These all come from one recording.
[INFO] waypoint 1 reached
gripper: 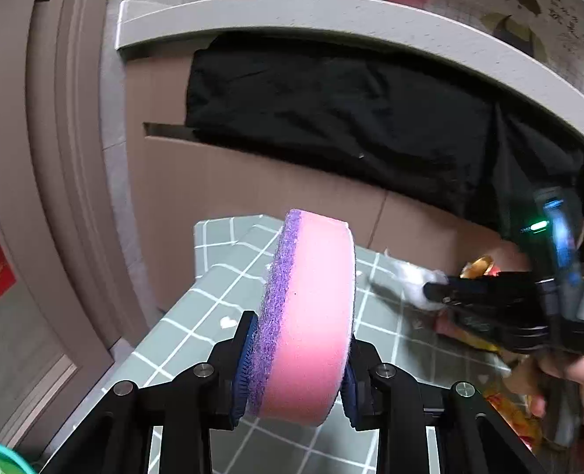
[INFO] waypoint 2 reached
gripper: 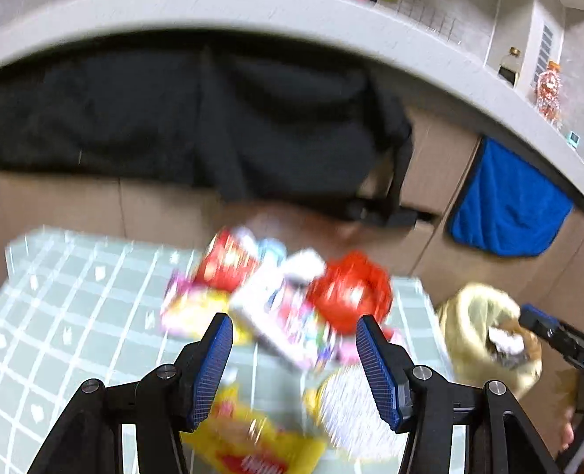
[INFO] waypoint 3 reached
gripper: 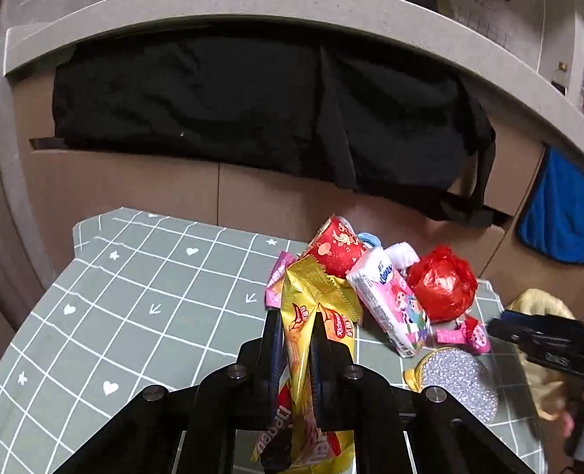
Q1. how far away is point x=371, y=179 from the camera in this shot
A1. It's roughly 30.4 centimeters from the lens.

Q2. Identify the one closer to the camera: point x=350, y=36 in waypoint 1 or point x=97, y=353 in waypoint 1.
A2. Point x=350, y=36 in waypoint 1, it seems.

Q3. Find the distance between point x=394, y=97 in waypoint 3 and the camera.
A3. I'd estimate 25.5 centimeters.

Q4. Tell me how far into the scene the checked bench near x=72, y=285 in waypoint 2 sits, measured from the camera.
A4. 25.3 centimeters.

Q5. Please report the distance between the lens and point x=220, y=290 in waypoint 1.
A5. 28.2 centimeters from the camera.

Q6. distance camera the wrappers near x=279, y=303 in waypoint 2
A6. About 23.7 centimeters from the camera.

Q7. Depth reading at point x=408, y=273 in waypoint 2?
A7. About 40.9 centimeters.

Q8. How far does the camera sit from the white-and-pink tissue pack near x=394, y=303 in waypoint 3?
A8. That's 23.6 centimeters.

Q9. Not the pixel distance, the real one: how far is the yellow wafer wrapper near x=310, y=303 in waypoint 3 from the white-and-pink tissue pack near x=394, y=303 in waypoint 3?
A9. My estimate is 15.6 centimeters.

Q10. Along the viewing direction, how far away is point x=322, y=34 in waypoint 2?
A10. 19.5 centimeters or so.

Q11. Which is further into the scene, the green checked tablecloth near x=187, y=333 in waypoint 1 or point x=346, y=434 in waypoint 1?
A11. The green checked tablecloth near x=187, y=333 in waypoint 1 is farther.

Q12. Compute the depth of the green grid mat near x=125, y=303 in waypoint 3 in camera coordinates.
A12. Maybe 24.3 centimeters.

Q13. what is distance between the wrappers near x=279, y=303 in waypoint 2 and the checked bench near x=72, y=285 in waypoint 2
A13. About 26.4 centimeters, straight-line.

